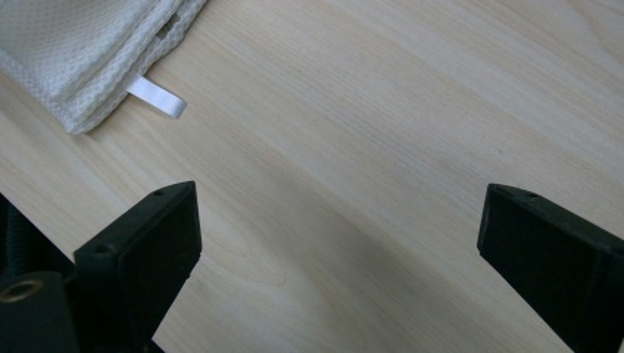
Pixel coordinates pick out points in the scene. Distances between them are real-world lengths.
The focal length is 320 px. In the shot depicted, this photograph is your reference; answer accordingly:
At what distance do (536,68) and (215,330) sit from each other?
0.197 metres

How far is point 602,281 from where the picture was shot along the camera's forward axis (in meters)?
0.060

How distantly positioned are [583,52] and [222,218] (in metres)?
0.191

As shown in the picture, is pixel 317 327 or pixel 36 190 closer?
pixel 317 327

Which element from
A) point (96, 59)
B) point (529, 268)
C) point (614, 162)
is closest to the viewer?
point (529, 268)

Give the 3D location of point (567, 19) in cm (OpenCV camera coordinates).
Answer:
(12.4, -7.6, 15.4)

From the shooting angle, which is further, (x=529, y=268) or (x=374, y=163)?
(x=374, y=163)

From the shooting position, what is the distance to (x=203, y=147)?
16.6 centimetres

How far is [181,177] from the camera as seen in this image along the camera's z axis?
0.165 m

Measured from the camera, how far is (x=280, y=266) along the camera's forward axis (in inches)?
5.95

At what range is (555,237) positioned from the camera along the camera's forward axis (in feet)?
0.228

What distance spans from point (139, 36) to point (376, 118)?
134 millimetres

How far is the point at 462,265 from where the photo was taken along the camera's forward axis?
0.142 m

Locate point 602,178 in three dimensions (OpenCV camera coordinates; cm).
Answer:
(12.9, 0.1, 14.1)

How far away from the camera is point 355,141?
0.157 m

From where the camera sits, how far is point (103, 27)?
0.560ft

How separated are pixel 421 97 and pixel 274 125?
2.92 inches

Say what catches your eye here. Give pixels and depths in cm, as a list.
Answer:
- small white tag (156,96): 17.1 cm
